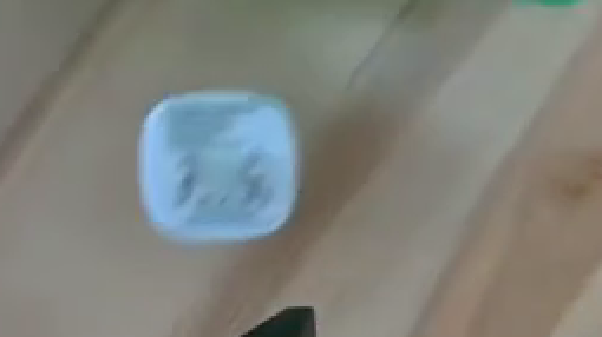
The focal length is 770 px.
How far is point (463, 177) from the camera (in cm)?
19.7
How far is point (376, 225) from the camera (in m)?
0.19
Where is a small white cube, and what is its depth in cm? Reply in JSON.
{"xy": [216, 170], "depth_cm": 15.0}
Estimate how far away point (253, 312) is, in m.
0.19
